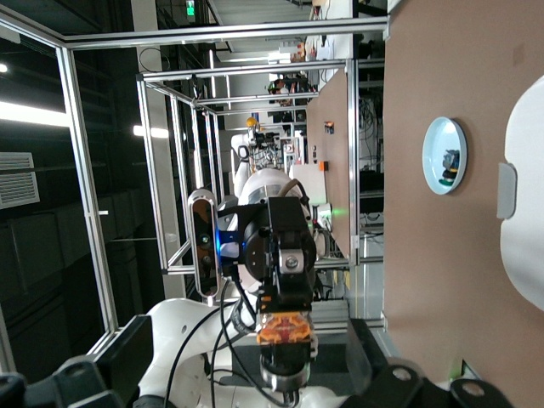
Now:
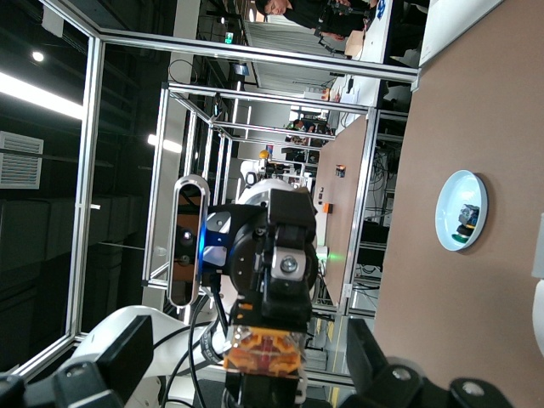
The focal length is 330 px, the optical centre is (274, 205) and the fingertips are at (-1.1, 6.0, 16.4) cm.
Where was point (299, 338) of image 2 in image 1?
[307, 315]
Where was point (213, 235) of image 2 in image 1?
[225, 233]
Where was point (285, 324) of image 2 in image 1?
[295, 307]
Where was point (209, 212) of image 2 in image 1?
[219, 217]
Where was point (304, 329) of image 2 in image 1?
[310, 307]
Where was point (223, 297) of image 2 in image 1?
[242, 282]
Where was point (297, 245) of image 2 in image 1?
[295, 245]
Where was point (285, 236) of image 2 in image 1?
[285, 240]
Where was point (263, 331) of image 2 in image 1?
[281, 314]
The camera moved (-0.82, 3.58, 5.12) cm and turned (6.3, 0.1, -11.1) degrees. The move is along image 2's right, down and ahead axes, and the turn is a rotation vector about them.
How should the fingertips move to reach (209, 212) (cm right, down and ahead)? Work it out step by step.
Match in image 1: (219, 217)
Lens distortion: small
With the camera's turn undone = (219, 217) rotated by (-6.3, -0.1, 11.1) degrees = (213, 242)
Shift in y = 242 - 212 = 30 px
Pixels from centre = 242 - 205 = 37 px
Depth = (focal length * move down - pixels from centre * move ahead) / shift = (330 * 3.58 - 37 * 5.12) / 30 = (1181.4 - 189.44) / 30 = 991.96 / 30 = 33.1 cm
Right of the camera = (x - centre x) * depth / focal length = (209 - 274) * 33.1 / 330 = -6.5 cm
Down from the camera = (y - centre y) * depth / focal length = (212 - 205) * 33.1 / 330 = 0.7 cm
Offset = (right, down, depth) - fingertips = (-6.5, 0.7, 33.1) - (-1.1, 6.0, 16.4) = (-5.4, -5.3, 16.7) cm
Would the fingertips close on that exact spot? no
